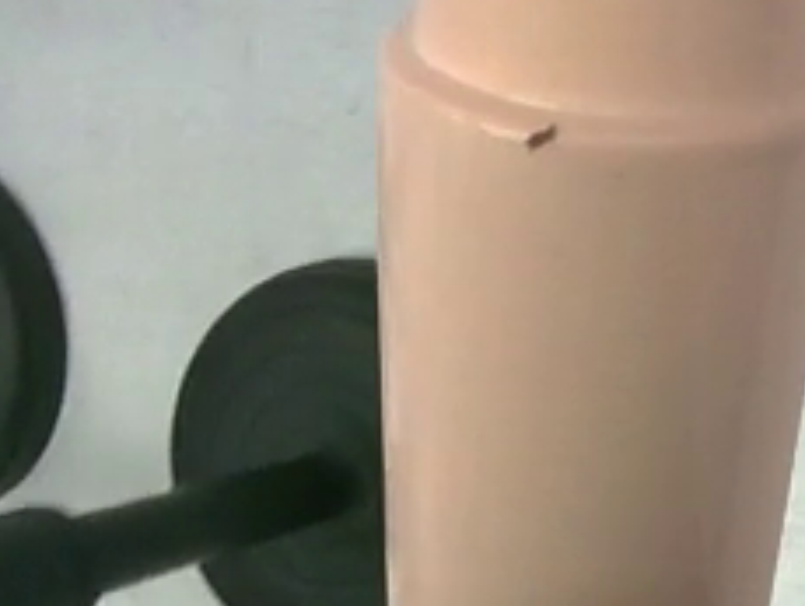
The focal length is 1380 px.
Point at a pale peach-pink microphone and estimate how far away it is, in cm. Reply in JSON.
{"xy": [617, 85], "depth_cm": 7.9}
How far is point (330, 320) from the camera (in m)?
0.342
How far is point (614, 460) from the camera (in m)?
0.092
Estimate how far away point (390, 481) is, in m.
0.104
